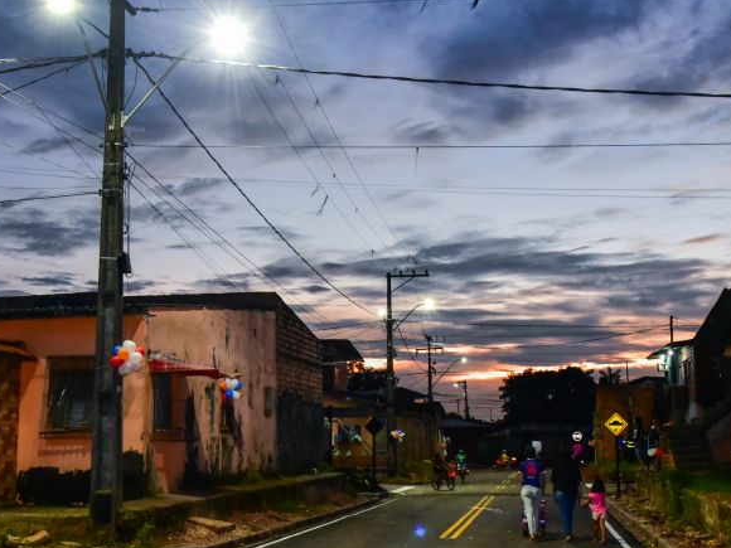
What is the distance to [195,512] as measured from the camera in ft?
63.8

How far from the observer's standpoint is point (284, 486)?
2635cm

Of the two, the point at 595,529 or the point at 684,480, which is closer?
the point at 595,529

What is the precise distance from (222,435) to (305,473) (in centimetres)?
899

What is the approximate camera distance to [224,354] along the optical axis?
1044 inches

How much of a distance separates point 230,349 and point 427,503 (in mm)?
9534

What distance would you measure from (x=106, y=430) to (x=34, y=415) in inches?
183

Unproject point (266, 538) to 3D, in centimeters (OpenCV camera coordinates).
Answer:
(-217, 580, 1956)

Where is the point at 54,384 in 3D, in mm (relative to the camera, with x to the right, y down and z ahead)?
(-7063, 2521, 20164)

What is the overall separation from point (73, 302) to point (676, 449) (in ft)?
95.1

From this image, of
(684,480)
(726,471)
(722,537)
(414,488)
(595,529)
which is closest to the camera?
(722,537)

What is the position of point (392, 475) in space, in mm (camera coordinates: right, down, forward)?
(1529, 11463, 51111)

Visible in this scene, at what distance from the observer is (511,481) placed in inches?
2009

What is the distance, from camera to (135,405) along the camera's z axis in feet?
65.7

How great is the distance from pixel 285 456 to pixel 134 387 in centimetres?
1279

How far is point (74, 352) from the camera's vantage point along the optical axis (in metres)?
20.2

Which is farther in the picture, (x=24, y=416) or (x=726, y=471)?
(x=726, y=471)

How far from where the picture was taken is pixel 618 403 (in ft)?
185

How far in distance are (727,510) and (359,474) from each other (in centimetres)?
2590

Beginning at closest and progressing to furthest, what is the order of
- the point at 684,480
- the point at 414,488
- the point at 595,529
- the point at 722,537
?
the point at 722,537 → the point at 595,529 → the point at 684,480 → the point at 414,488

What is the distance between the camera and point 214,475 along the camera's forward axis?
2470 cm

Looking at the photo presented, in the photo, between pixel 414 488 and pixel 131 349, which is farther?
pixel 414 488

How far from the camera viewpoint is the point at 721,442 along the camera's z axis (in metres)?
34.3
